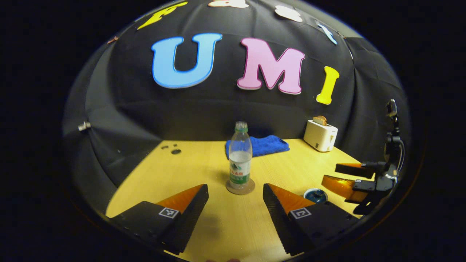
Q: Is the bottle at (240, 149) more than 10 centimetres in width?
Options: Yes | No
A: No
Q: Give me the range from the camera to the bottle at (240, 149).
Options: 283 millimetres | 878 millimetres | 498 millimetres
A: 283 millimetres
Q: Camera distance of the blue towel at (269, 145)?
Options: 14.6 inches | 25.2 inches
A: 25.2 inches
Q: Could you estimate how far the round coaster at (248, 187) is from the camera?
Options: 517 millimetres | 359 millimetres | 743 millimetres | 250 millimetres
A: 359 millimetres
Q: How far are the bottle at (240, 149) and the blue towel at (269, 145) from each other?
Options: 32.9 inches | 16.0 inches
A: 16.0 inches
